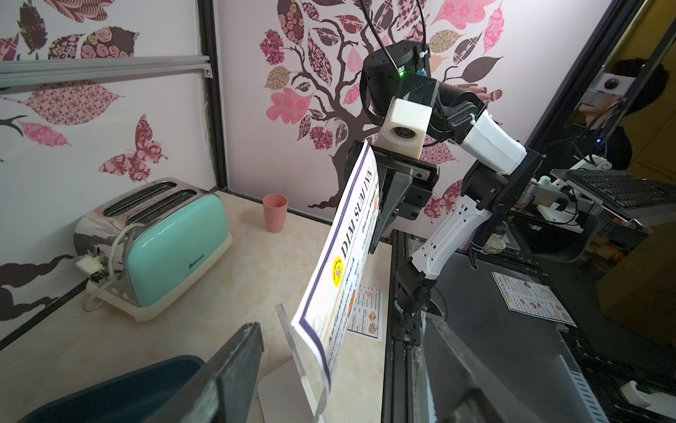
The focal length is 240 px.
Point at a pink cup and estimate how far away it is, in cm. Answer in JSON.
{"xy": [275, 203], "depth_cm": 79.2}
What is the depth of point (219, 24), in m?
0.716
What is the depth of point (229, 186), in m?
1.010
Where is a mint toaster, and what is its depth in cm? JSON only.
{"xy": [153, 238], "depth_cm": 46.3}
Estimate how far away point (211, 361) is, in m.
0.071
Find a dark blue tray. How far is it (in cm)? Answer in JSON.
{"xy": [125, 398], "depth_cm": 38.6}
